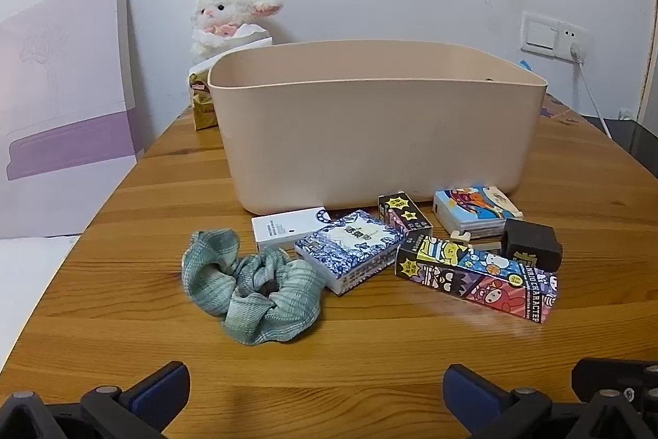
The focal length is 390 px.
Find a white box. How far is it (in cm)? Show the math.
Location: (289, 228)
Edge pixels: (254, 236), (329, 224)
Apparent span = sqrt((329 - 254)**2 + (236 - 224)**2) = 76 px
Actual span ~ 5.7 cm
Depth = focal length * actual span / apparent span = 390 * 5.7 / 76 = 29.2 cm
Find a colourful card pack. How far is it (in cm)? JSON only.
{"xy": [476, 209], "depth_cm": 29.2}
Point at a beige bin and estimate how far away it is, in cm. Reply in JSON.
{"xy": [376, 122], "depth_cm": 26.4}
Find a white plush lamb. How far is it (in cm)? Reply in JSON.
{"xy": [232, 12], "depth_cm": 52.3}
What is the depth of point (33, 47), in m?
0.539
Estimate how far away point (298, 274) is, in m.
0.240
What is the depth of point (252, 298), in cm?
22.1
